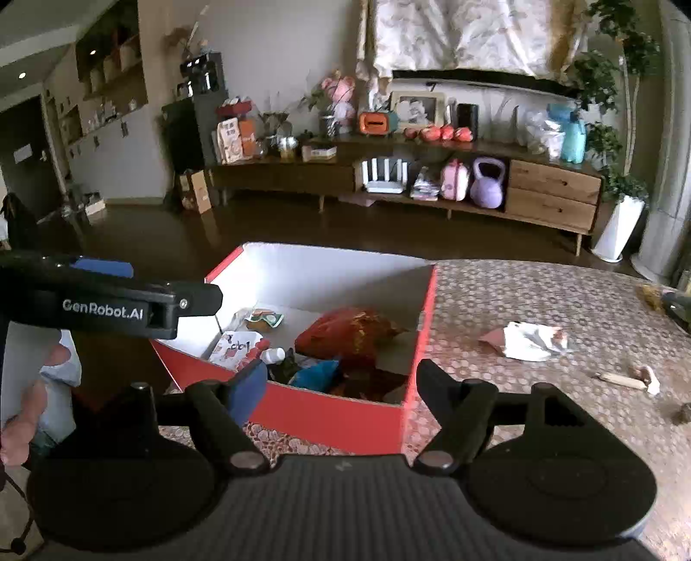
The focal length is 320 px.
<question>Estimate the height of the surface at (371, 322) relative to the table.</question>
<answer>It's 5.9cm up.</answer>
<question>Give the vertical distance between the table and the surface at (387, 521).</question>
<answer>Its height is 26.4cm.</answer>
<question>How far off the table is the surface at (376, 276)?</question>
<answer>Its height is 7.9cm.</answer>
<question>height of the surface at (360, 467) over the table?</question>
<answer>Its height is 25.9cm.</answer>
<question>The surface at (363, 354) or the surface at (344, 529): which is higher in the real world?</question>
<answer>It's the surface at (344, 529).</answer>
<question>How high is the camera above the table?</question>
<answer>The camera is at 32.0cm.</answer>
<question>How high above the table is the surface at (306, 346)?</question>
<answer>It's 3.9cm up.</answer>
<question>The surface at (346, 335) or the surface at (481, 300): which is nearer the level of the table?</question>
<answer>The surface at (481, 300) is lower.</answer>
